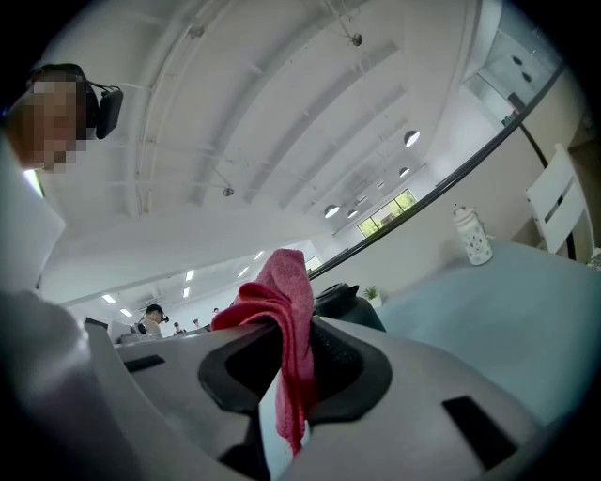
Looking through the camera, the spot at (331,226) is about 263.1 in away.
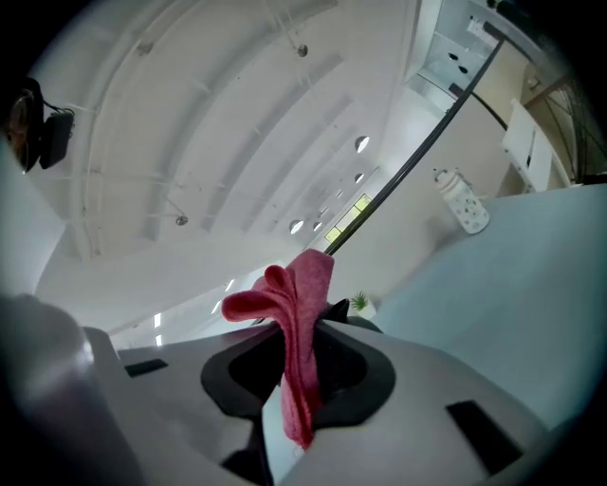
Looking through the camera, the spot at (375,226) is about 16.5 in away.
